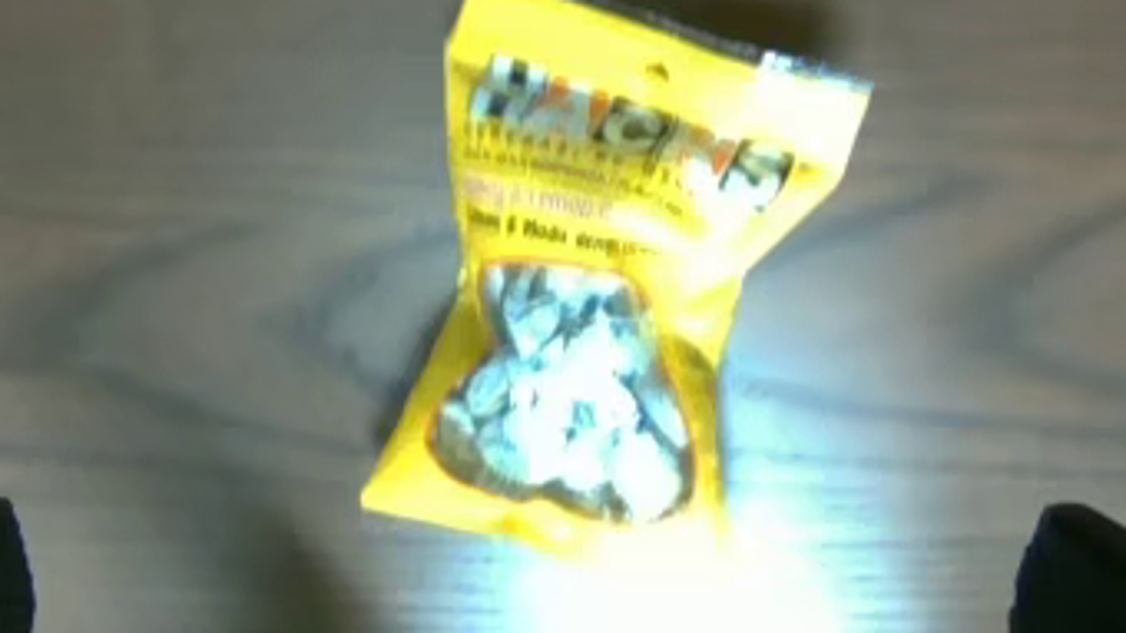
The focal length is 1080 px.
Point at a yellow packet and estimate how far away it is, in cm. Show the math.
Pixel: (654, 140)
Endpoints: (515, 536), (673, 23)
Span in pixels = sqrt((673 - 515)^2 + (536 - 23)^2) = 537 px
Physical span: about 15.2 cm
Distance = focal length * physical span / span in pixels = 1080 * 15.2 / 537 = 30.6 cm
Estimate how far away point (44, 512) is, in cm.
35.9
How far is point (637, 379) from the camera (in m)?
0.292
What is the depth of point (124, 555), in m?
0.359
